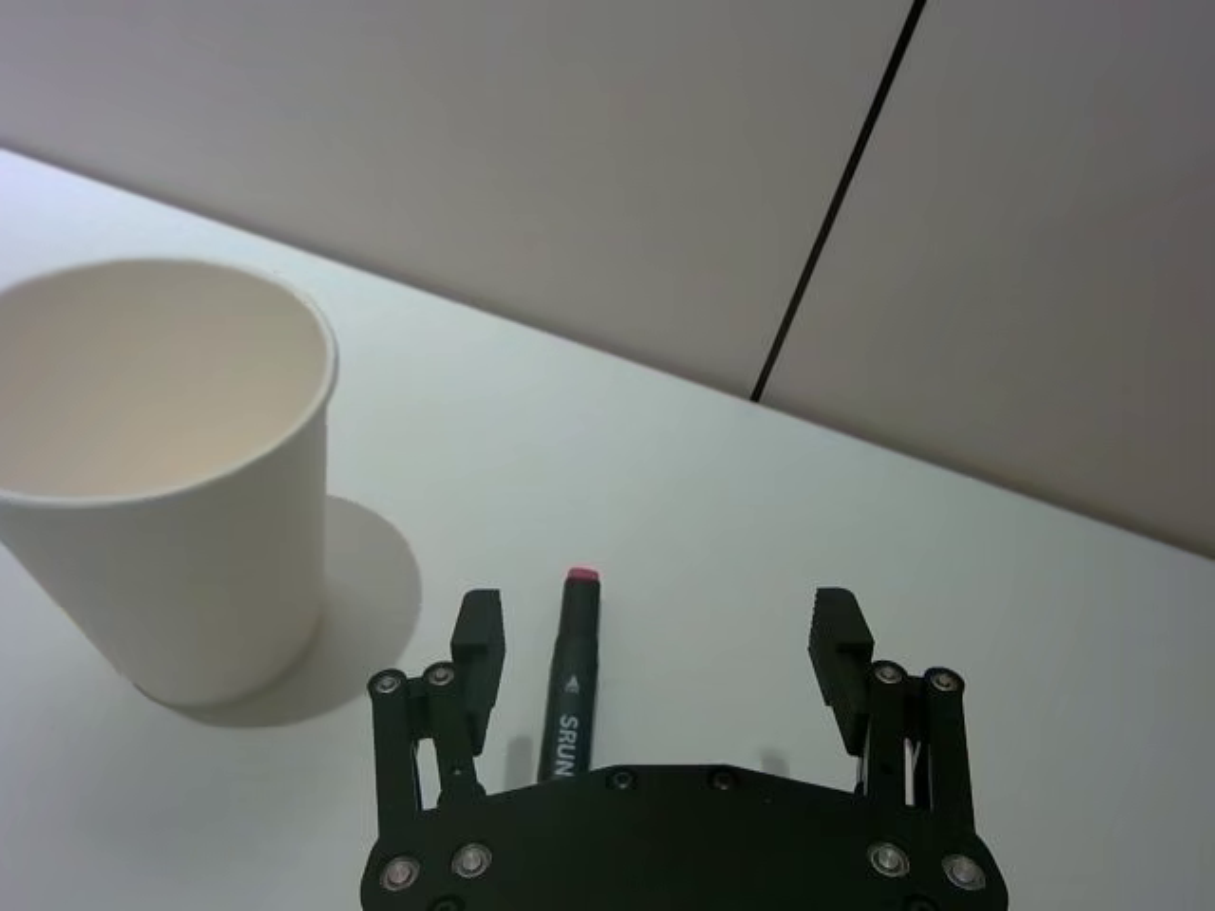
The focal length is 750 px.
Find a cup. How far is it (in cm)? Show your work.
Pixel: (166, 384)
Edges: (168, 260), (168, 703)
Apparent size = 703 - 260 = 443 px
True size: about 13.0 cm
Depth = focal length * true size / apparent size = 750 * 13.0 / 443 = 22.0 cm
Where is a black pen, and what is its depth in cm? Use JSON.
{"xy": [576, 653], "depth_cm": 24.8}
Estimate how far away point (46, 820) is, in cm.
20.1
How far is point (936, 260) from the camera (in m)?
0.32
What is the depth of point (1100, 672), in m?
0.31
